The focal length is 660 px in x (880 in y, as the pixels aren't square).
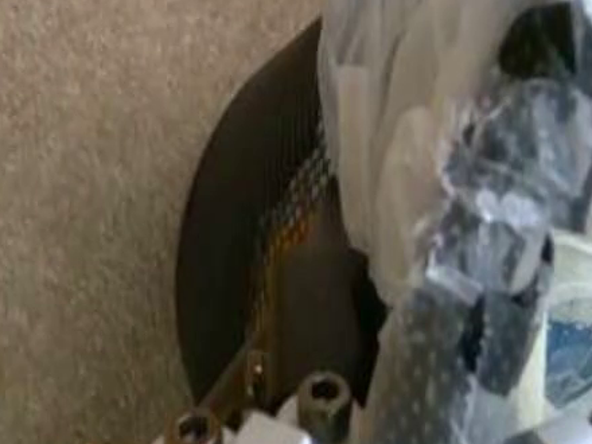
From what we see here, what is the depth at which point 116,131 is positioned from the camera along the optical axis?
1.113ft

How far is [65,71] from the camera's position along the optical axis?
337 millimetres

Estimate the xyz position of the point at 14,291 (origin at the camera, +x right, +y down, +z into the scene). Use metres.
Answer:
(-0.132, 0.025, 0.306)

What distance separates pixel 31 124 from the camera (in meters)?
0.325

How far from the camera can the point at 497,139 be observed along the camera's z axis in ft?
0.306

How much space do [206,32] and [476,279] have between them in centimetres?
30.0

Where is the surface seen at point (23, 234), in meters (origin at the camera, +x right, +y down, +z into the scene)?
(-0.130, 0.005, 0.313)

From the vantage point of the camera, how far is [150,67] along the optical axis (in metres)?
0.353

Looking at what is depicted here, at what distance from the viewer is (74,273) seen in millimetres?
317

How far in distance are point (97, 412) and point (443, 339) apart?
9.93 inches

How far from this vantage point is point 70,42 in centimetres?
34.1

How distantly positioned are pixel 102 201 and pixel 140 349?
0.059 m

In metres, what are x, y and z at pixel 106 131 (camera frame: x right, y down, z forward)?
(-0.097, -0.035, 0.337)

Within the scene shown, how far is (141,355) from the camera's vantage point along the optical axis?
322 mm

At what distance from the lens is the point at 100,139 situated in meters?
0.336
